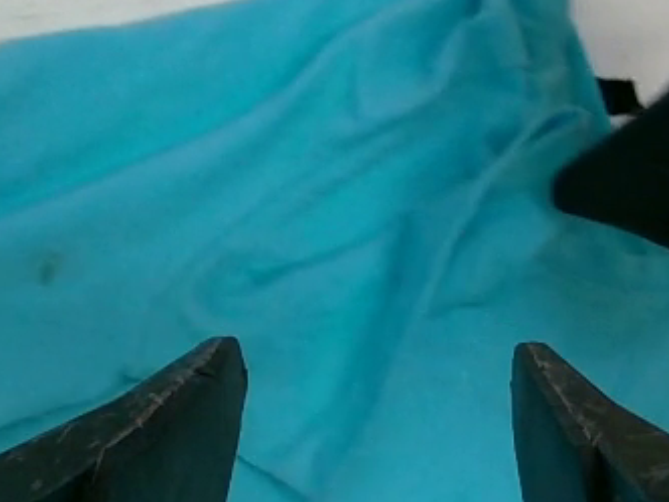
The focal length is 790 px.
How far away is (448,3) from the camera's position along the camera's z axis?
11.74 inches

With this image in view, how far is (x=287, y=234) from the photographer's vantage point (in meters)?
0.28

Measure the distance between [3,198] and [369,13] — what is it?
0.482 feet

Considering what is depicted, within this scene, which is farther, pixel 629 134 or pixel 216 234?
pixel 216 234

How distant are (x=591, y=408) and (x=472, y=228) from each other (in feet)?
0.64

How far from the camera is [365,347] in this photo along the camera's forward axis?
0.28 meters

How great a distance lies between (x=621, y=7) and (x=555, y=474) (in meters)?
0.31

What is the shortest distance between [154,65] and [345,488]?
0.16 m

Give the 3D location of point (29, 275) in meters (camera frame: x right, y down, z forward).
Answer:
(-0.094, 0.008, 0.252)

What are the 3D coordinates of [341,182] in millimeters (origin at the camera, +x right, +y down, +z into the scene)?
(3, -25, 288)

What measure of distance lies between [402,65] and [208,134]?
7.7 cm

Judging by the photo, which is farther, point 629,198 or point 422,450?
point 422,450

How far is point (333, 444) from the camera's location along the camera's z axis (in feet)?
0.89

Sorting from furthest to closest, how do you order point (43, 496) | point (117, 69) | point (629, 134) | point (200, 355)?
point (117, 69) → point (629, 134) → point (200, 355) → point (43, 496)

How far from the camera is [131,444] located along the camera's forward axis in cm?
9.6

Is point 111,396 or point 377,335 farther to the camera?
point 377,335

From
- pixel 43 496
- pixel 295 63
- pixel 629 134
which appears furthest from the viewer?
pixel 295 63

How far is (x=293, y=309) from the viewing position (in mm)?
274

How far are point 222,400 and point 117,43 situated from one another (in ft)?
0.57

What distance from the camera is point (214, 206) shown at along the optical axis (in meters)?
0.27

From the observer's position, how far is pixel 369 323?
28.1cm

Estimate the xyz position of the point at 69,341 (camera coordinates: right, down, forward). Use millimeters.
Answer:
(-82, 28, 252)

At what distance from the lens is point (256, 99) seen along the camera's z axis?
28.8 cm
